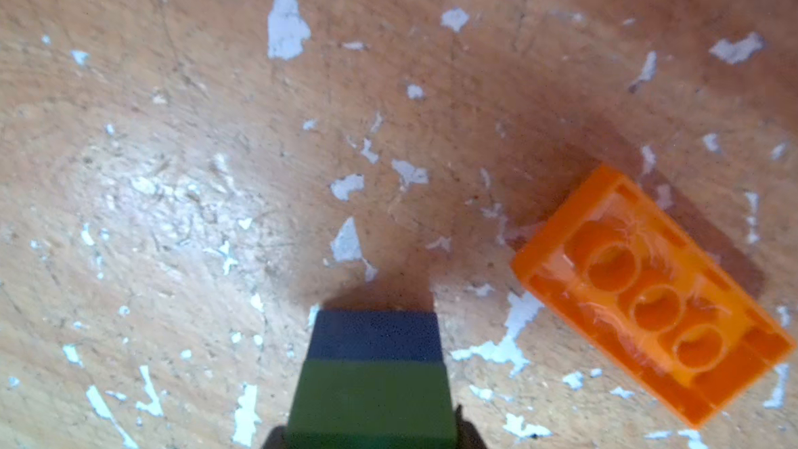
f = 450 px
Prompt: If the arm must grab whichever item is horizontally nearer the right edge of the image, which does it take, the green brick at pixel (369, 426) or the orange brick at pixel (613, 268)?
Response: the orange brick

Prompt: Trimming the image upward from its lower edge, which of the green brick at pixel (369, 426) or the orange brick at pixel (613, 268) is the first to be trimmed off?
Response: the green brick

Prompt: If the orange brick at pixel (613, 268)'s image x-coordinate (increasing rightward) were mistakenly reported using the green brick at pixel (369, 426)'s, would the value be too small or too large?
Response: too small

